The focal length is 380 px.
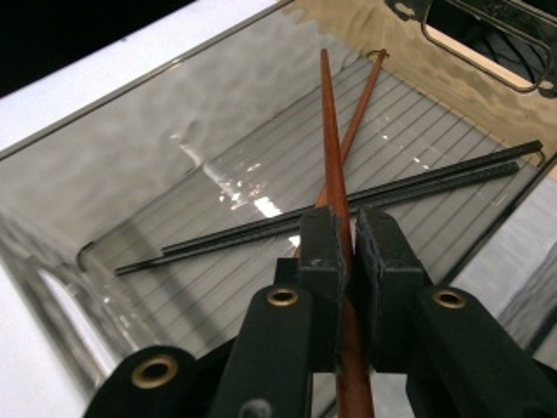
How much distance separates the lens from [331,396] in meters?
0.17

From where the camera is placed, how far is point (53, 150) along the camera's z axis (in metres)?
0.17

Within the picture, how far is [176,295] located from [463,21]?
0.25 m

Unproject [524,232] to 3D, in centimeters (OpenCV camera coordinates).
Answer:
(14.0, 1.3, 20.5)

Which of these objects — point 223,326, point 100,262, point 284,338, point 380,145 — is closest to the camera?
point 284,338

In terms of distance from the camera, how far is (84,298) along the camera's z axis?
0.586 feet

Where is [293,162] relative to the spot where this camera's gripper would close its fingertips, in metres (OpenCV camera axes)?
(-0.007, -0.036, 0.129)

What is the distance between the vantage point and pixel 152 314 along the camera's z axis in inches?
7.81

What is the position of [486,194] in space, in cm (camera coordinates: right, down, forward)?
(12.5, -0.9, 21.8)

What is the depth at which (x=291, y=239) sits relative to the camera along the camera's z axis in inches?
8.40

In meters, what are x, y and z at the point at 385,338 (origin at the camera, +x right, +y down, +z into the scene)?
(0.021, 0.025, 0.072)

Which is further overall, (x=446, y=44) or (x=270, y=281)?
(x=446, y=44)

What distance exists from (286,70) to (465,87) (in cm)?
12.1

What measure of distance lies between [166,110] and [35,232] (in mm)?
85

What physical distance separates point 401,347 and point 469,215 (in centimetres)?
16.6

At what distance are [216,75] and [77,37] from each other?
0.641ft

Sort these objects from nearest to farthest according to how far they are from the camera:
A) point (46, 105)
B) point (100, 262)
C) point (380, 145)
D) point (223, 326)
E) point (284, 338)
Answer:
point (284, 338)
point (223, 326)
point (100, 262)
point (380, 145)
point (46, 105)

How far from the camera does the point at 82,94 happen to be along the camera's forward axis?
285mm

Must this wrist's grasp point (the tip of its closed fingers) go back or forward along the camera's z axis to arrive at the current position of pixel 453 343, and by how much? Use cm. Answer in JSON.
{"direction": "back", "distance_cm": 5.7}

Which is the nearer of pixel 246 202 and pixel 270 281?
pixel 270 281

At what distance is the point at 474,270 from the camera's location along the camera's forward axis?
0.20 metres

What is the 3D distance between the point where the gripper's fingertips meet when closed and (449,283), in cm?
11.2

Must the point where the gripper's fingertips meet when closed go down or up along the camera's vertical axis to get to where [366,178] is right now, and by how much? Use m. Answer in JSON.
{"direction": "up", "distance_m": 0.025}

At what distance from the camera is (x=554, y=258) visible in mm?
178

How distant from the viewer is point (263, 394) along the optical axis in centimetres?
4.8

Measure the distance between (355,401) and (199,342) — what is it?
0.13 m

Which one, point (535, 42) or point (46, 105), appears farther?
point (46, 105)
